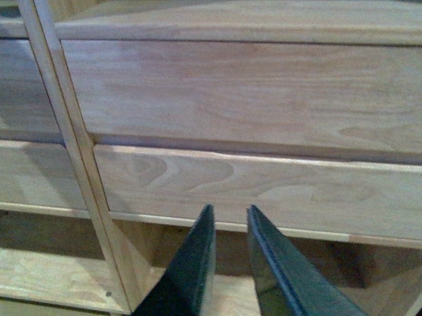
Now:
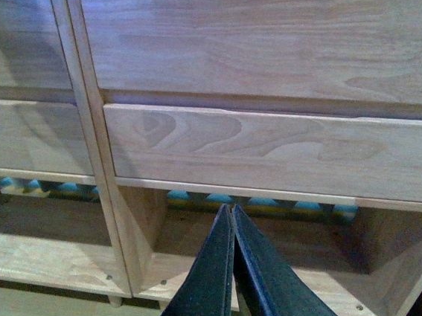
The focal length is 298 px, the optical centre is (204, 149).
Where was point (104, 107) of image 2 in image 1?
[94, 149]
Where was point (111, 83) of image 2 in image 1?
[99, 128]
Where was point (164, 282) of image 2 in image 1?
hidden
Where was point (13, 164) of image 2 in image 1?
[7, 198]
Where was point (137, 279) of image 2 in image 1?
[135, 298]
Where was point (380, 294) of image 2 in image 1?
[376, 310]
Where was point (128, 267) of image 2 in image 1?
[126, 289]
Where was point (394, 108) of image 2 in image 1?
[390, 154]
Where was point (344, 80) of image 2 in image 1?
[337, 130]
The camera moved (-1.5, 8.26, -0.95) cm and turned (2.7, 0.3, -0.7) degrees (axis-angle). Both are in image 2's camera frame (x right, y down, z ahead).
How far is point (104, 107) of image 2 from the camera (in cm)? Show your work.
Match in image 1: (94, 149)
Lens distortion: small
With the camera's turn undone = (94, 149) rotated by (-2.7, -0.3, 0.7) degrees = (92, 162)
Disparity in y = 162 - 107 = 55 px
Pixels from centre = 162 - 149 = 13 px
Depth = (focal length · move down - pixels from centre · move ahead) / disparity = (298 · 8.26 - 13 · (-0.95)) / 55 = (2461.48 - (-12.35)) / 55 = 2473.83 / 55 = 45.0 cm
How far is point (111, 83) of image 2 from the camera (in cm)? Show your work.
Match in image 1: (99, 128)
Lens distortion: small
With the camera's turn undone = (99, 128) rotated by (-2.7, -0.3, 0.7) degrees = (98, 141)
Disparity in y = 141 - 83 = 58 px
Pixels from centre = 141 - 149 = -8 px
Depth = (focal length · move down - pixels from centre · move ahead) / disparity = (298 · 8.26 - (-8) · (-0.95)) / 58 = (2461.48 - 7.6) / 58 = 2453.88 / 58 = 42.3 cm
